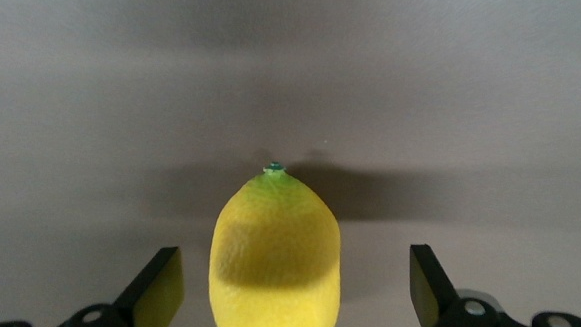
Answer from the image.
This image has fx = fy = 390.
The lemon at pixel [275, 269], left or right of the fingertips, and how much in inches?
Left: 0.3 in.
